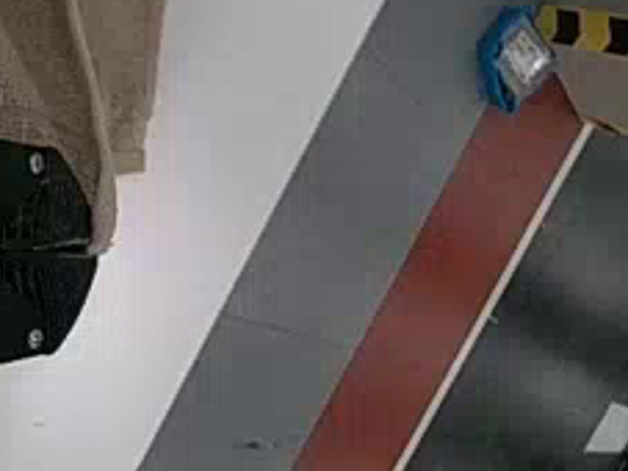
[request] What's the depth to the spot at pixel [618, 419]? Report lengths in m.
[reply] approx. 6.38 meters
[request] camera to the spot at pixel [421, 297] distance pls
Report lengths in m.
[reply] approx. 2.43 meters
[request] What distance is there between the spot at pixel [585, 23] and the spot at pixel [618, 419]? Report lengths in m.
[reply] approx. 5.55 meters
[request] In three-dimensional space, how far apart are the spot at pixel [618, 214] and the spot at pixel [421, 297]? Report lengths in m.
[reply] approx. 1.99 meters
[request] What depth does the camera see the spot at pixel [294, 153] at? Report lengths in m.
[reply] approx. 0.47 meters
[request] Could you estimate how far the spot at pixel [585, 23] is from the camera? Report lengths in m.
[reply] approx. 2.09 meters
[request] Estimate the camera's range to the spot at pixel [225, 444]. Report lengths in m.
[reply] approx. 1.91 meters
